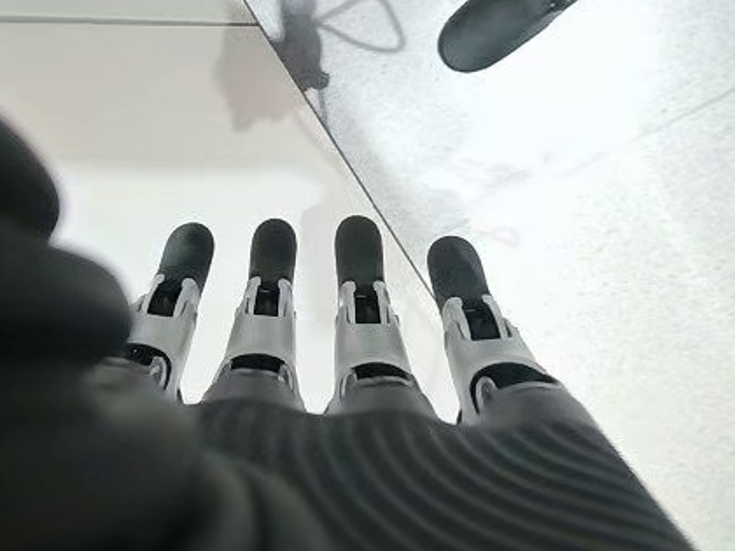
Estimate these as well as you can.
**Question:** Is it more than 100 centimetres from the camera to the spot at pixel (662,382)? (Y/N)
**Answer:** N

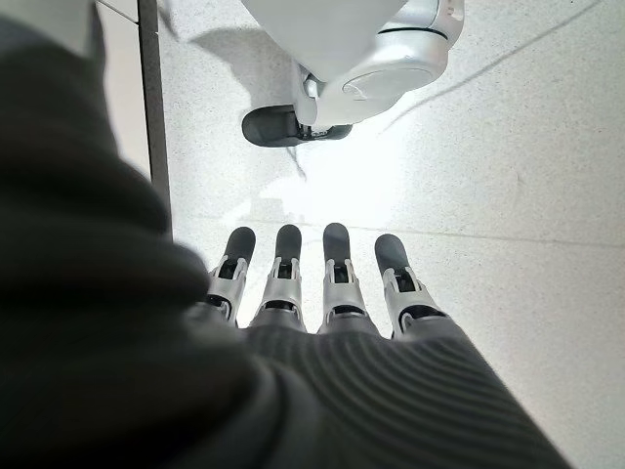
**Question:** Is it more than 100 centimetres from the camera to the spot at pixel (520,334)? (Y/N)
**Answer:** N

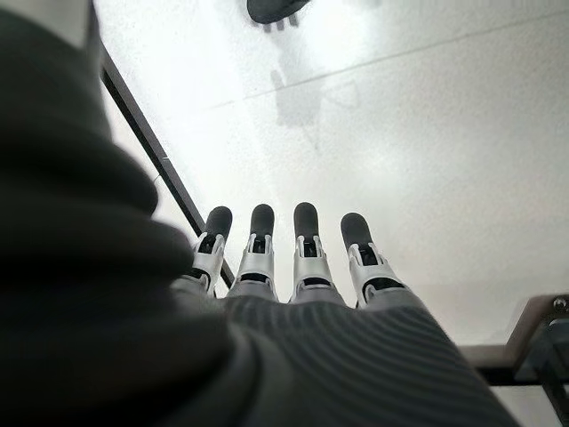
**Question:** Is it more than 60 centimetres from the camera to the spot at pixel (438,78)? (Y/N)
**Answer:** N

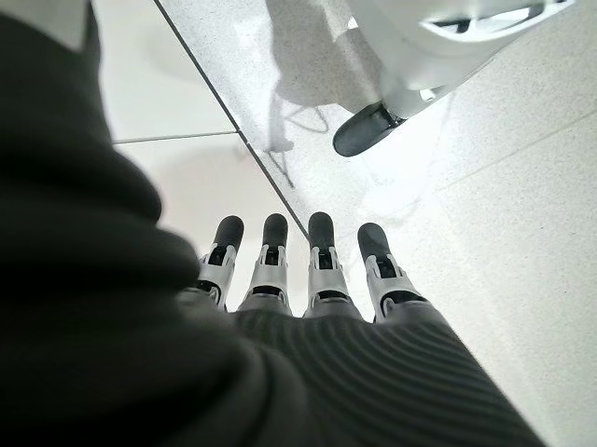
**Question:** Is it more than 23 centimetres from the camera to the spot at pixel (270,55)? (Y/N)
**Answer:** Y

